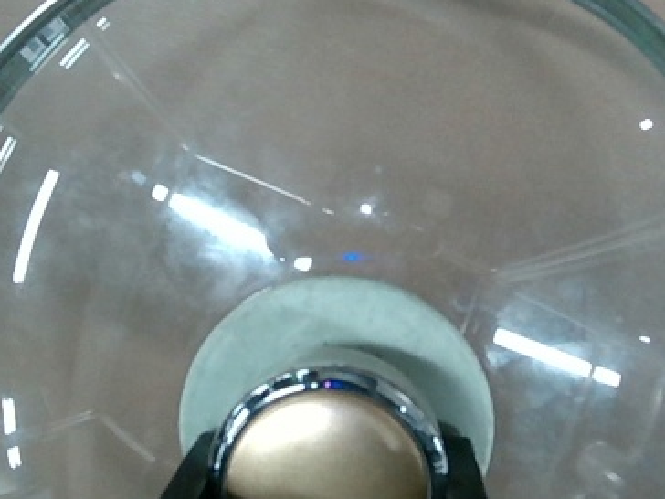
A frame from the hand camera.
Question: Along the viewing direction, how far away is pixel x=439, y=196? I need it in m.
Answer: Depth: 0.236 m.

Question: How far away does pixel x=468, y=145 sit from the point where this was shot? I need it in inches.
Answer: Roughly 9.1 in from the viewpoint.

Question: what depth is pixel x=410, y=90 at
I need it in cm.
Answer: Depth: 22.9 cm.

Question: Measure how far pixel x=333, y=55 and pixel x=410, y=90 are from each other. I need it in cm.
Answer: roughly 2.7 cm

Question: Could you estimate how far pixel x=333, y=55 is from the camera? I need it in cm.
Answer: The camera is 22.7 cm from pixel x=333, y=55.

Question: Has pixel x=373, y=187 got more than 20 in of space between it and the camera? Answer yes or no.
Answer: no

